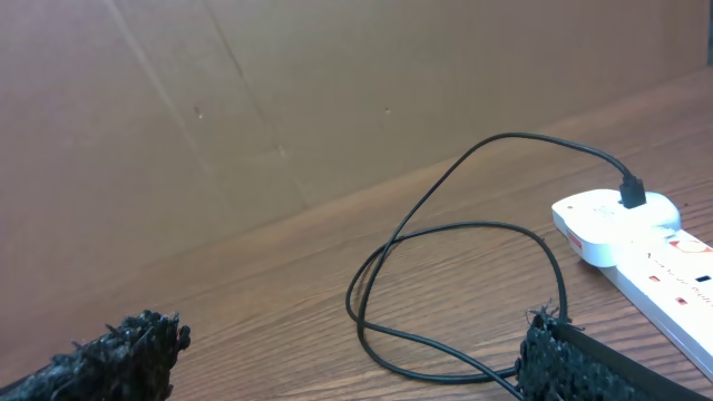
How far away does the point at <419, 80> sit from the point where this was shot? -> 56.0 cm.
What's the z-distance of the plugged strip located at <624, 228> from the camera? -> 26.1 cm.
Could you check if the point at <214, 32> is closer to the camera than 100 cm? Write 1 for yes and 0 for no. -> 1
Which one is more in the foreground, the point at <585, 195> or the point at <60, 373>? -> The point at <60, 373>.
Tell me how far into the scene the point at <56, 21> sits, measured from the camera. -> 55.5 cm.
